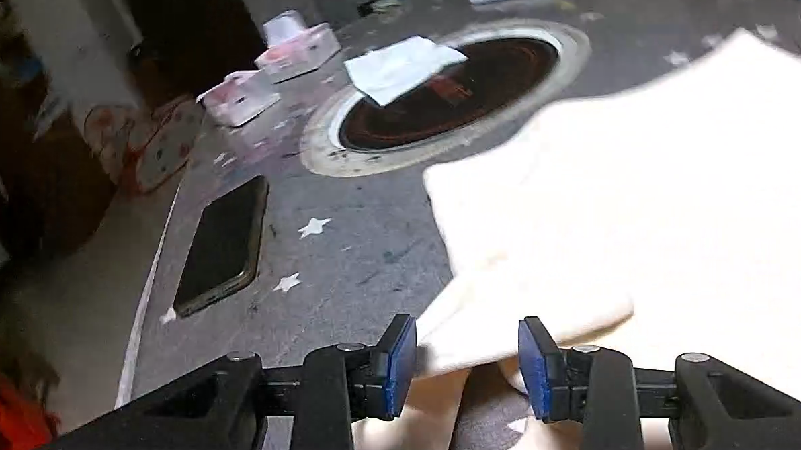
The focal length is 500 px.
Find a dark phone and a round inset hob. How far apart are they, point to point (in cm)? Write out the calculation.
Dark phone: pixel (223, 256), depth ≈ 35.4 cm
Round inset hob: pixel (503, 68), depth ≈ 47.8 cm
Offset in the image plane ≈ 28.4 cm
Depth offset = 47.8 - 35.4 = 12.4 cm
Straight-line distance = √(offset in the image plane² + depth offset²) = √(28.4² + 12.4²) = 31.0 cm
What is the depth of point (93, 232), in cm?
278.3
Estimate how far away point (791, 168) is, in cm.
21.8
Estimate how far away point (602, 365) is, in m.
0.097
